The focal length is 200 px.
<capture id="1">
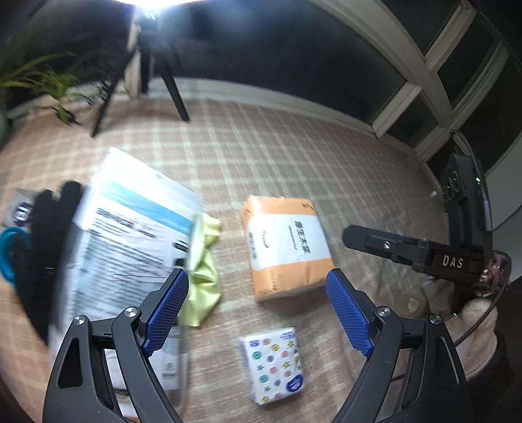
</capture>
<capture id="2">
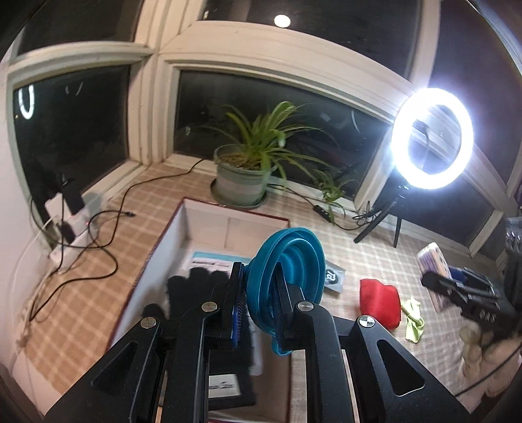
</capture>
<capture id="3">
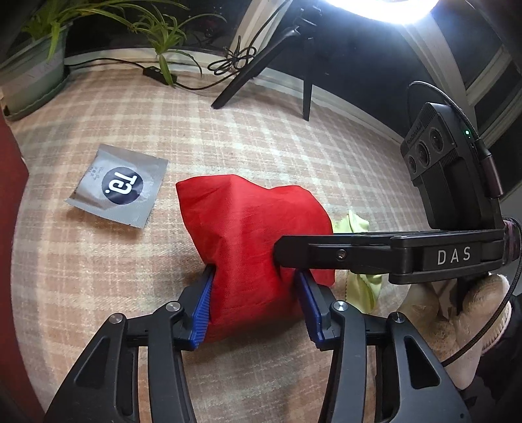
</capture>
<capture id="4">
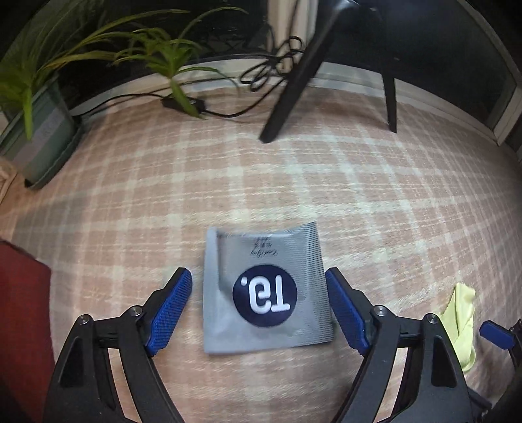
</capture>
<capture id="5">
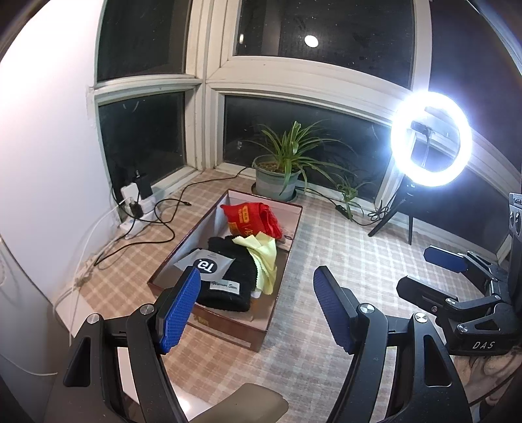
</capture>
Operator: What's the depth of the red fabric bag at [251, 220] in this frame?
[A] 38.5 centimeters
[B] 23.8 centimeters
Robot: A
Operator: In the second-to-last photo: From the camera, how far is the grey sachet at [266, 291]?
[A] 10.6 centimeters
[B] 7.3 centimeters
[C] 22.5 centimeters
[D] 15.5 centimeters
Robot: A
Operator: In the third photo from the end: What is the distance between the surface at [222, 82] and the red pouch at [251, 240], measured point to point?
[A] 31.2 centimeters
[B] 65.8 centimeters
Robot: A
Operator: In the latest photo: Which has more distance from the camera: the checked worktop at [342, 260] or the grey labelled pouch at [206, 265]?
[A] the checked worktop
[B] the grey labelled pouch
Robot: A
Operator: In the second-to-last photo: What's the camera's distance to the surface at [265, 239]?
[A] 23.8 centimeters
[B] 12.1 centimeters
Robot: B
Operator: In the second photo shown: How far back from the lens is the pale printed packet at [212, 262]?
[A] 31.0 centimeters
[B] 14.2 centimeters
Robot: A
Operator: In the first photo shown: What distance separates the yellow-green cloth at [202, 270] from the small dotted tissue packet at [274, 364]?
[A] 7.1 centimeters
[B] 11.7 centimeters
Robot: B
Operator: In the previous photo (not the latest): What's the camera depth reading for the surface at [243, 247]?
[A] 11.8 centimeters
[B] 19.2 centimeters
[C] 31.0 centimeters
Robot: A
